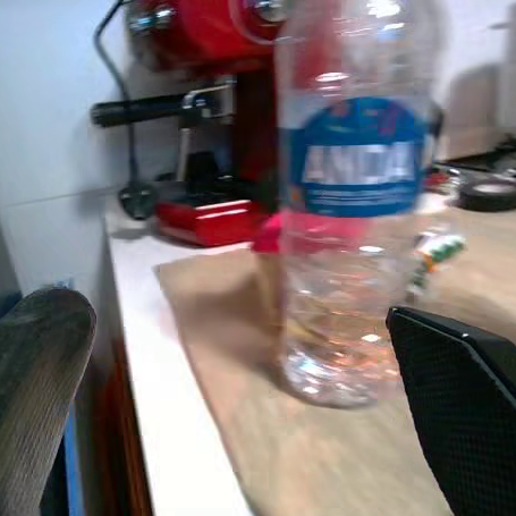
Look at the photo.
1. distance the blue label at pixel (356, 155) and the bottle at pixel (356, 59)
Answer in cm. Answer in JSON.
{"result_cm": 3.4}
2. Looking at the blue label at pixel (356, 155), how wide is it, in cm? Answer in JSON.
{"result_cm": 5.0}
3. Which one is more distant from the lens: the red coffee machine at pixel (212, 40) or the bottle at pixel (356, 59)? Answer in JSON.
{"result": "red coffee machine"}
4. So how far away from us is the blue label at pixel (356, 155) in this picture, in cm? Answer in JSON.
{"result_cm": 17.6}
